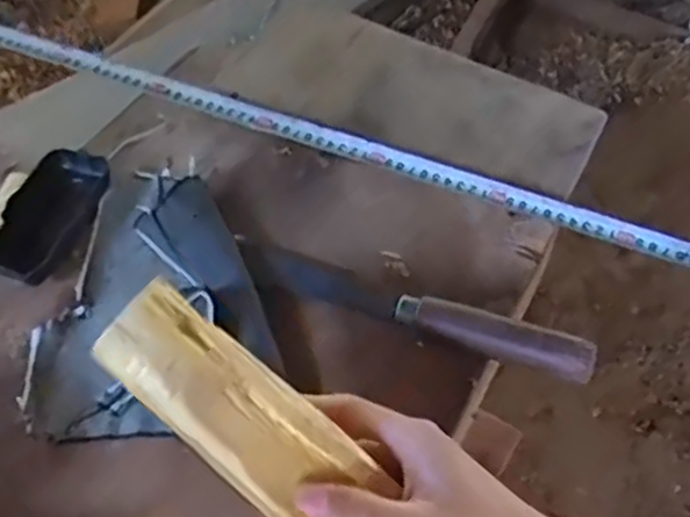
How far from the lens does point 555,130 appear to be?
0.618 metres

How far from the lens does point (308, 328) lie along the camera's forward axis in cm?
50.6

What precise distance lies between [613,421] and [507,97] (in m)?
0.796

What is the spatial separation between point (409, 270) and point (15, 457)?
279mm

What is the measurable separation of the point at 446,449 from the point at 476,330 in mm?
105

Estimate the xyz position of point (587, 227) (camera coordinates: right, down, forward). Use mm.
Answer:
(181, -23, 554)

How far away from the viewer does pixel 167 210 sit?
55.2cm

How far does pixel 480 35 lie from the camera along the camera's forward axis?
1713 millimetres

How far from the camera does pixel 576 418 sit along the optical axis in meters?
1.247

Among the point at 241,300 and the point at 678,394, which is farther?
the point at 678,394

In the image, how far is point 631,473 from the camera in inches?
47.52

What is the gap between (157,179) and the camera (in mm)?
586

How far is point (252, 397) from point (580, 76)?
152.4cm

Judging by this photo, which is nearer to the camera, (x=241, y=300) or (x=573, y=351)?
(x=573, y=351)

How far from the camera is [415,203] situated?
56.4cm

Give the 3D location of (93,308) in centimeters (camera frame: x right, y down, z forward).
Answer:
(-17.0, 3.4, 52.2)

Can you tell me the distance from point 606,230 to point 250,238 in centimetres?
26.2

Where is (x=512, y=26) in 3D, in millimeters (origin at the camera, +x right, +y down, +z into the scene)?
(385, -531, 1713)

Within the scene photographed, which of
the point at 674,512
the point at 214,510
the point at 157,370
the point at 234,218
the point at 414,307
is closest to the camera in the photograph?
the point at 157,370

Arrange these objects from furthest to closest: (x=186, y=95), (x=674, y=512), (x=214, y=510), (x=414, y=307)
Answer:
(x=674, y=512) > (x=186, y=95) > (x=414, y=307) > (x=214, y=510)

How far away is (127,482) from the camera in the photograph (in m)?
0.459

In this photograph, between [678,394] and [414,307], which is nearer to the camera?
[414,307]

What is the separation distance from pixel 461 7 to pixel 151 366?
5.060 ft
